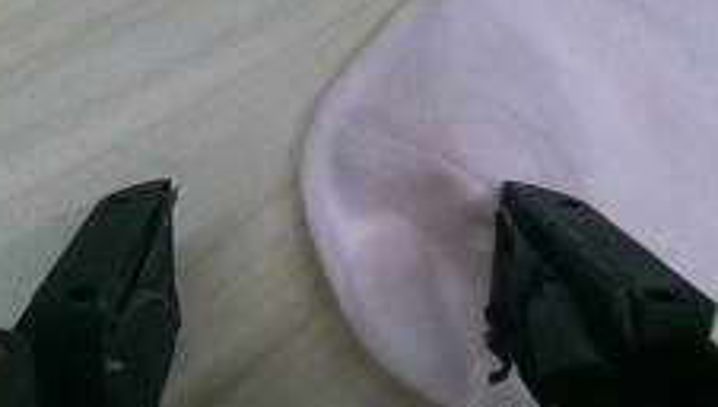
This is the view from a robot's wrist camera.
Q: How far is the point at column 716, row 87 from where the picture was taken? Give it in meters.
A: The point at column 716, row 87 sits about 0.143 meters away.
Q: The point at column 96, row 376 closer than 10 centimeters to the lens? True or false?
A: True
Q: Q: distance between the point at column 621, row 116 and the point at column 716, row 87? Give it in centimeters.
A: Approximately 3.3 centimeters.
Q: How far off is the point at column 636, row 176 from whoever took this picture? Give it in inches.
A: Roughly 4.7 inches.
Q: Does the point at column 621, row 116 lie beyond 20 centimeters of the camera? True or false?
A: False
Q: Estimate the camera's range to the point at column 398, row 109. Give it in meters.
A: I'd estimate 0.106 meters.
